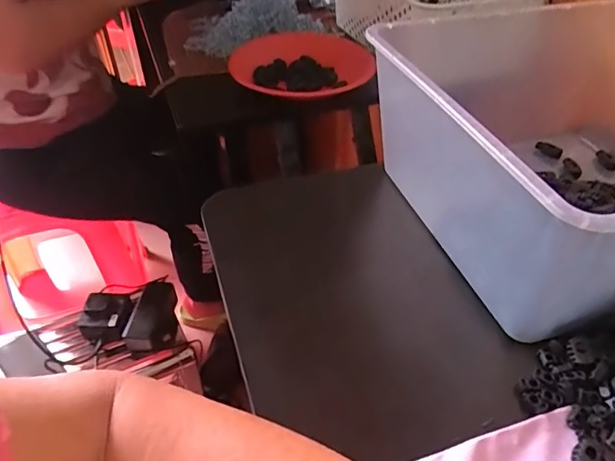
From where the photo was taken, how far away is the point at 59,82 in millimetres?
815

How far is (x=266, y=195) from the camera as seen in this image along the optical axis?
1.684 ft

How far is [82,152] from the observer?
32.66 inches

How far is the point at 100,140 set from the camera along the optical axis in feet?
2.647

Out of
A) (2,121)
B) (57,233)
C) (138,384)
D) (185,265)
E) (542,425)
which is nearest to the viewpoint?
(138,384)

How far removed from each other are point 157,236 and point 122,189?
22.55 inches

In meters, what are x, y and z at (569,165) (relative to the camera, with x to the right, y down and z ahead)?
(0.274, -0.068, 0.517)

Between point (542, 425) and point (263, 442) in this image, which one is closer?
point (263, 442)

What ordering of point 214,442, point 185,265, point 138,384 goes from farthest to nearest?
point 185,265 → point 138,384 → point 214,442

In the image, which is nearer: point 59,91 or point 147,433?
point 147,433

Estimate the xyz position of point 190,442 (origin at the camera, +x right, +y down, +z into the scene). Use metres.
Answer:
(-0.059, 0.106, 0.248)

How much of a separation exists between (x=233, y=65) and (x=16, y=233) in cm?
61.7

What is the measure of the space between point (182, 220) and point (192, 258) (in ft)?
0.473

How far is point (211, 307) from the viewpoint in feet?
4.185

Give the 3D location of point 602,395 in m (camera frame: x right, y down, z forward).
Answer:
(0.192, 0.108, 0.321)

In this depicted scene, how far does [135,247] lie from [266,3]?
94.1 cm

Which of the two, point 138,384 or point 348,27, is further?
point 348,27

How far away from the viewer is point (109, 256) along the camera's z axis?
58.53 inches

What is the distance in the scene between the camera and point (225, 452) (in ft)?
0.797

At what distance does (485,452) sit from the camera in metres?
0.300

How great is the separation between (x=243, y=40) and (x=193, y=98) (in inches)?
4.87

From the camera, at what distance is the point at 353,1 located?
2.605 feet

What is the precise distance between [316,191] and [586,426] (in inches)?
12.34
